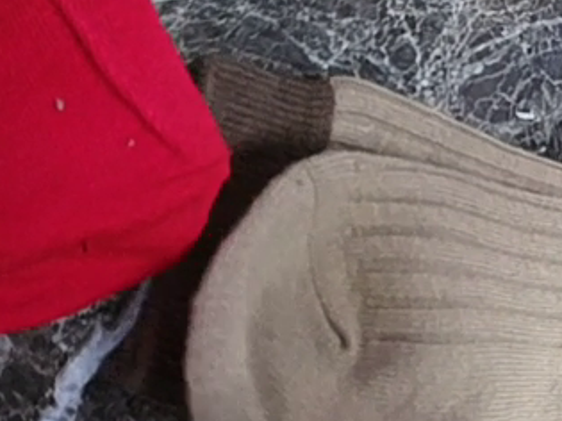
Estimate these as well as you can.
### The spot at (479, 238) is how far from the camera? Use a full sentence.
The distance from the camera to the spot at (479, 238) is 12.7 centimetres.

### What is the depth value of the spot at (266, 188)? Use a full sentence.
From the lens, the spot at (266, 188) is about 11.1 centimetres away.

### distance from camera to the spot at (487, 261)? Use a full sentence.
As far as I can tell, the spot at (487, 261) is 12.6 centimetres from the camera.

